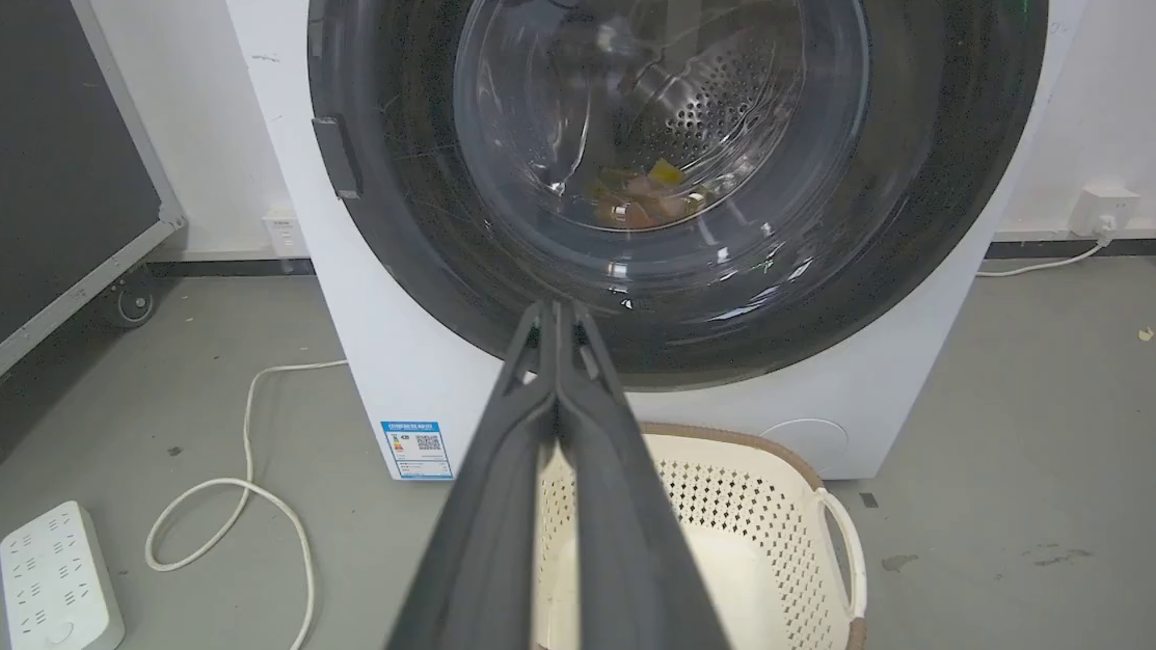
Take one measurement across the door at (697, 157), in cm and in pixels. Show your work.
Real size ~ 48.6 cm
Endpoints: (323, 157), (1011, 157)
Size in the image = 1011 - 323 = 688 px
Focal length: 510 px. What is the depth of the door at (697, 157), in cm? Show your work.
Distance = focal length * real size / size in the image = 510 * 48.6 / 688 = 36.0 cm
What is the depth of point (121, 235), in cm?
92.1
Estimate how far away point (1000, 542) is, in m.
0.567
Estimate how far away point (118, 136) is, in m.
0.906
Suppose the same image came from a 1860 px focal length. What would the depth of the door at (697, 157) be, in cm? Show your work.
Distance = focal length * real size / size in the image = 1860 * 48.6 / 688 = 131.4 cm
